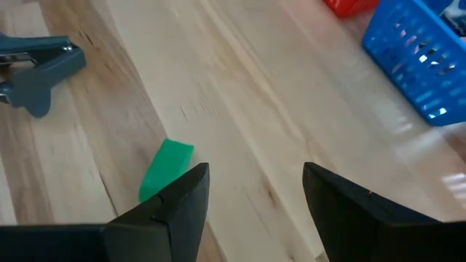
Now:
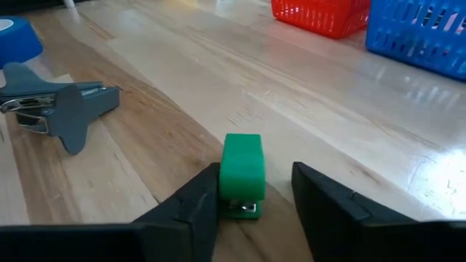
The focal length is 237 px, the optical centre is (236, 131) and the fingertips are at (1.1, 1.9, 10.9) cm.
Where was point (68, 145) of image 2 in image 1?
[33, 112]
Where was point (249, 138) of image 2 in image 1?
[181, 148]
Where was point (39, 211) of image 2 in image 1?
[13, 167]
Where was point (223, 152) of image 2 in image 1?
[154, 159]
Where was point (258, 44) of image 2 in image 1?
[251, 6]
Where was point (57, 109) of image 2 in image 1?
[17, 87]
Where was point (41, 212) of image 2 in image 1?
[14, 169]
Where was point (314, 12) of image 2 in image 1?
out of view
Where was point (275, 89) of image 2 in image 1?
[240, 79]
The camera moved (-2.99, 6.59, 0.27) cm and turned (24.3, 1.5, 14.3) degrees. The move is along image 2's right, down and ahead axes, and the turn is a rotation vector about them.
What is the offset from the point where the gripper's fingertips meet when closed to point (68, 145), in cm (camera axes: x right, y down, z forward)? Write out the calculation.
In image 1: (33, 112)
Lens distortion: small
Without the rotation = (33, 112) rotated by (-24.3, -1.5, -14.3) degrees = (14, 277)
Disparity in y = 277 − 145 = 132 px
Pixels from centre = 277 − 131 = 146 px
Depth = (focal length × move down − pixels from centre × move ahead) ÷ disparity = (237 × 6.59 − 146 × 0.27) ÷ 132 = (1561.83 − 39.42) ÷ 132 = 1522.41 ÷ 132 = 11.5 cm
Right of the camera = (x − centre x) × depth ÷ focal length = (68 − 236) × 11.5 ÷ 237 = -8.2 cm
Down from the camera = (y − centre y) × depth ÷ focal length = (145 − 131) × 11.5 ÷ 237 = 0.7 cm
Offset = (right, down, depth) − fingertips = (-8.2, 0.7, 11.5) − (1.1, 1.9, 10.9) = (-9.3, -1.2, 0.6) cm
Between the fingers? no
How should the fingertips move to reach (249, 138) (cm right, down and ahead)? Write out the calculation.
In image 1: (181, 148)
Lens distortion: small
Without the rotation = (181, 148) rotated by (-24.3, -1.5, -14.3) degrees = (186, 276)
Disparity in y = 276 − 138 = 138 px
Pixels from centre = 276 − 131 = 145 px
Depth = (focal length × move down − pixels from centre × move ahead) ÷ disparity = (237 × 6.59 − 145 × 0.27) ÷ 138 = (1561.83 − 39.15) ÷ 138 = 1522.68 ÷ 138 = 11.0 cm
Right of the camera = (x − centre x) × depth ÷ focal length = (249 − 236) × 11.0 ÷ 237 = 0.6 cm
Down from the camera = (y − centre y) × depth ÷ focal length = (138 − 131) × 11.0 ÷ 237 = 0.3 cm
Offset = (right, down, depth) − fingertips = (0.6, 0.3, 11.0) − (1.1, 1.9, 10.9) = (-0.5, -1.6, 0.1) cm
Between the fingers? maybe
